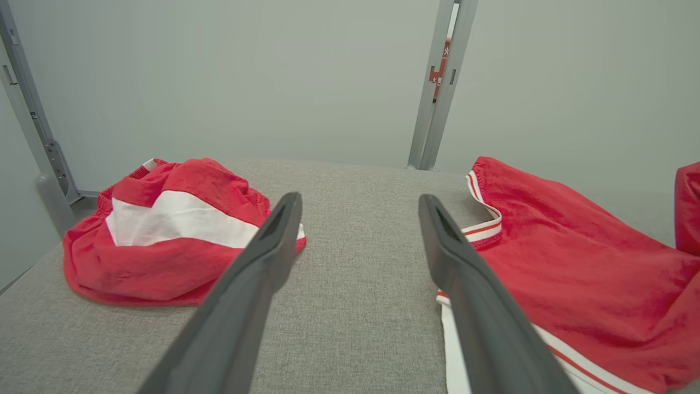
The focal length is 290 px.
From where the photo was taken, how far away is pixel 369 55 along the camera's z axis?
656 millimetres

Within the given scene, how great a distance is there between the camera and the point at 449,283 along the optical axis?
80mm

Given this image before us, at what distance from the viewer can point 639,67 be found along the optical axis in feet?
2.176

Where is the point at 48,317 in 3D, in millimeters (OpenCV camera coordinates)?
(-233, 94, 214)

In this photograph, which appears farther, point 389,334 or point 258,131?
point 258,131

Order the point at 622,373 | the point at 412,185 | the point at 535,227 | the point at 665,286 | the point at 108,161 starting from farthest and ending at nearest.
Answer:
1. the point at 108,161
2. the point at 412,185
3. the point at 535,227
4. the point at 665,286
5. the point at 622,373

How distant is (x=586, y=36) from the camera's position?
0.631 meters

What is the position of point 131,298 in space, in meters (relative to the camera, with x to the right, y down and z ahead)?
(-0.170, 0.079, 0.223)

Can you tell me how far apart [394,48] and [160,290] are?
645 millimetres

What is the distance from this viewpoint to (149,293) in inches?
8.21

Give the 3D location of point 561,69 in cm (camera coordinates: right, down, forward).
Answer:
(50.4, -30.6, 66.9)

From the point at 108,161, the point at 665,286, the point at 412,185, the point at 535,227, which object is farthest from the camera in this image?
the point at 108,161

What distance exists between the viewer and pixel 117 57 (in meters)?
0.648

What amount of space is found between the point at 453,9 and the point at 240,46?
0.482 m

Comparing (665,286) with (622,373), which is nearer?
(622,373)

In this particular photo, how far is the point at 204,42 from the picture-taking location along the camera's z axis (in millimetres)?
637

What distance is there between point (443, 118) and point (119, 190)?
68.7 cm

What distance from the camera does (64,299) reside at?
9.01 inches

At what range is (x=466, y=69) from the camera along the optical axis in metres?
0.672

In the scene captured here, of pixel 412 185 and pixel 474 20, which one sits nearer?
pixel 412 185

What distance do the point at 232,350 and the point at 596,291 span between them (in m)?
0.287

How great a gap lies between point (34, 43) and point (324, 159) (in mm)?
737

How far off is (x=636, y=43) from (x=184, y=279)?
99.6 cm
